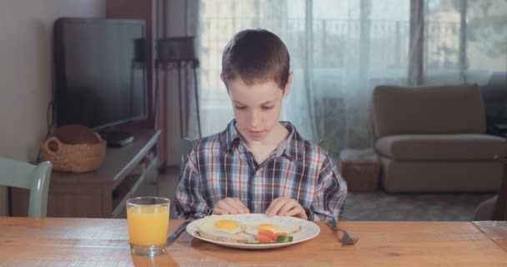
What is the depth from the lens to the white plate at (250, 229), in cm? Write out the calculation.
Edges: (185, 230), (320, 230)
Actual span parallel to the image plane ≈ 25.2 cm
Apparent span = 320 − 185 = 135 px
Focal length ≈ 710 px
Distance = focal length × actual span / apparent span = 710 × 25.2 / 135 = 132.5 cm
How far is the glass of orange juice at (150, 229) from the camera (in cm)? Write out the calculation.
Edges: (148, 196), (148, 256)
Actual span parallel to the image plane ≈ 10.0 cm
Apparent span = 256 − 196 = 60 px
Distance = focal length × actual span / apparent span = 710 × 10.0 / 60 = 118.3 cm
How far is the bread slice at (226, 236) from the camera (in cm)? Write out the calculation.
Edges: (198, 233), (249, 239)
Actual span parallel to the image plane ≈ 9.2 cm
Apparent span = √((249 − 198)² + (239 − 233)²) = 51 px
Distance = focal length × actual span / apparent span = 710 × 9.2 / 51 = 128.1 cm
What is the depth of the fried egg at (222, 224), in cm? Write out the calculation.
Edges: (196, 223), (243, 227)
Actual span parallel to the image plane ≈ 8.6 cm
Apparent span = √((243 − 196)² + (227 − 223)²) = 47 px
Distance = focal length × actual span / apparent span = 710 × 8.6 / 47 = 129.9 cm
